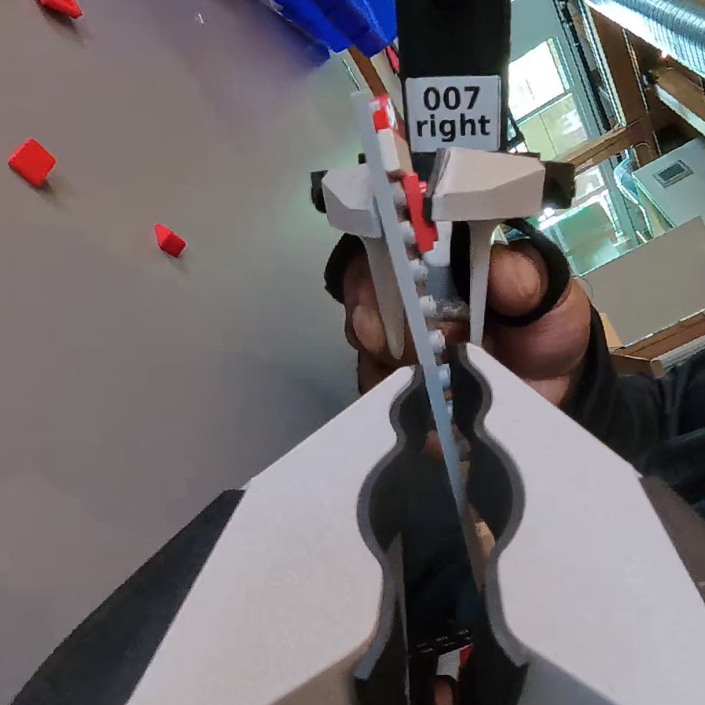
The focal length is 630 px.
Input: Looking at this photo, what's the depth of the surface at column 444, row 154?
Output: Its depth is about 6.4 in.
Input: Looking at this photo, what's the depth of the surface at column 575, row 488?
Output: Its depth is about 3.5 in.
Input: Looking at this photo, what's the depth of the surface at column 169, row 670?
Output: Its depth is about 2.7 in.
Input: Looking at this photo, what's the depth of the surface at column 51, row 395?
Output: Its depth is about 6.1 in.
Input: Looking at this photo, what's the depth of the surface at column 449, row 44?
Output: Its depth is about 10.5 in.
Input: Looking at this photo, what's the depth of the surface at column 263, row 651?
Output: Its depth is about 2.7 in.
